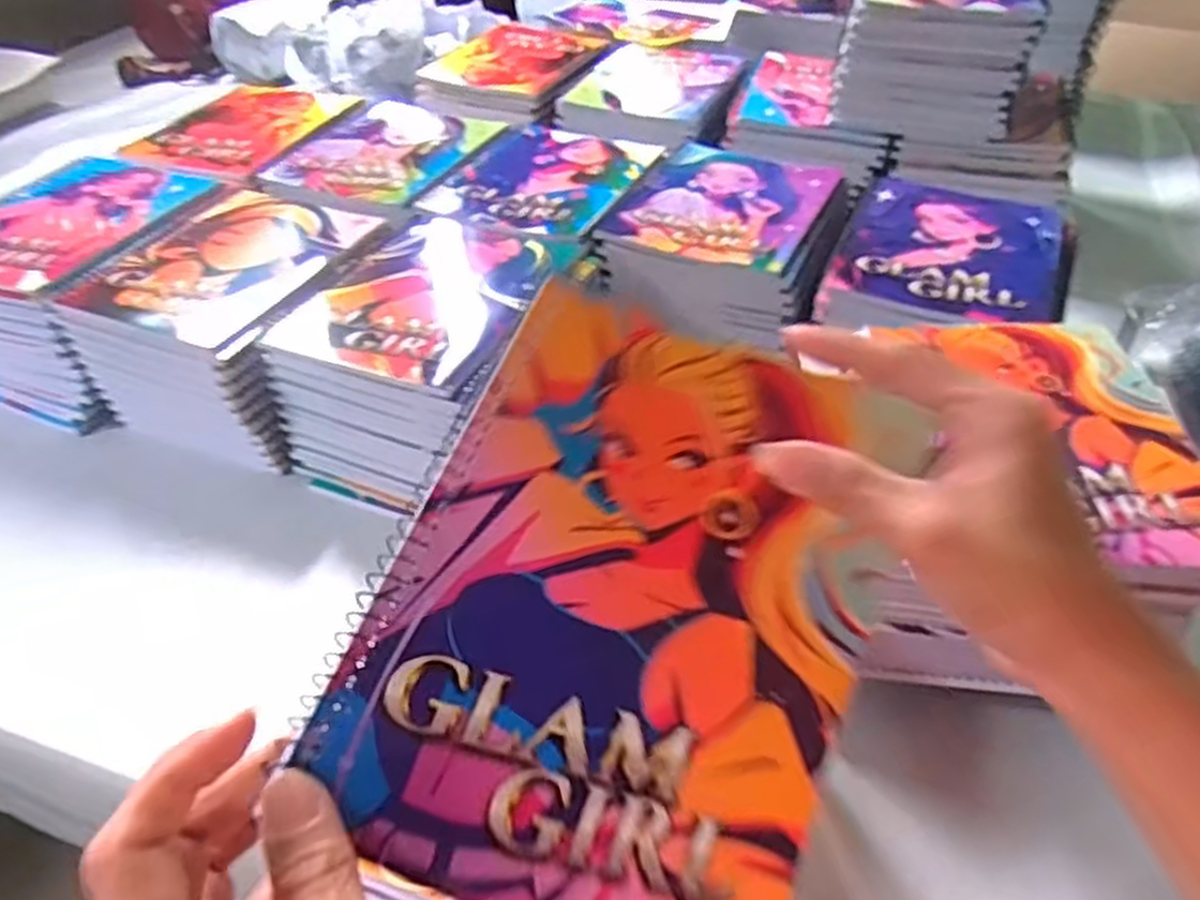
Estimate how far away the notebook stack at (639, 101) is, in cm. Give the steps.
Edge pixels: (556, 100), (720, 126)
True span ≈ 18.1 cm
Span in pixels = √((720 - 556)² + (126 - 100)²) = 166 px
Focal length ≈ 850 px
Distance = focal length × true span / span in pixels = 850 × 18.1 / 166 = 92.7 cm
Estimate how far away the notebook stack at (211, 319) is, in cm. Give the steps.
Edge pixels: (250, 189), (152, 438)
True span ≈ 20.8 cm
Span in pixels = √((250 - 152)² + (438 - 189)²) = 268 px
Distance = focal length × true span / span in pixels = 850 × 20.8 / 268 = 66.0 cm
